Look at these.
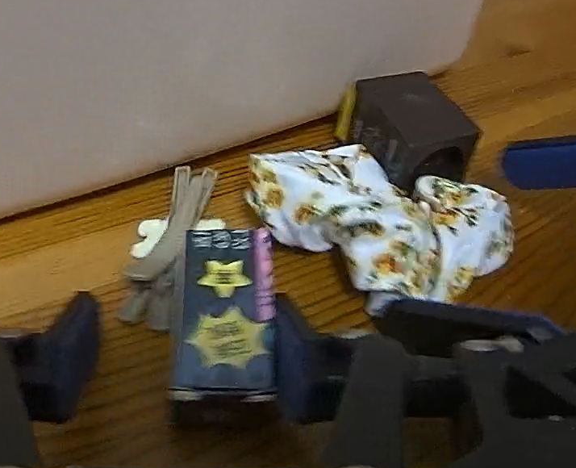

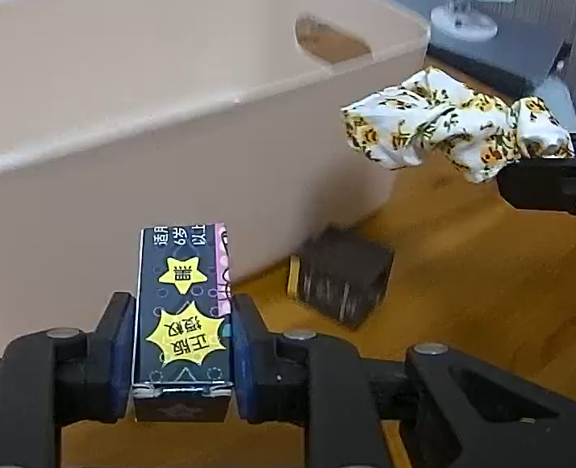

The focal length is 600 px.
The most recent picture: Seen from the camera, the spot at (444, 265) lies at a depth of 13.6 inches.
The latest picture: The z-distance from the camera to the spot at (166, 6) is 15.9 inches.
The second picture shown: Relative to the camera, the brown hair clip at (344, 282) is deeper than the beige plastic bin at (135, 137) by 3.0 inches.
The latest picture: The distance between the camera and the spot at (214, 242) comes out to 5.8 inches.
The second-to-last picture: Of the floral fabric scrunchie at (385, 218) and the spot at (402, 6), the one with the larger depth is the spot at (402, 6).
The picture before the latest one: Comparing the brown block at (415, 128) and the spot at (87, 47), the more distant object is the brown block at (415, 128).
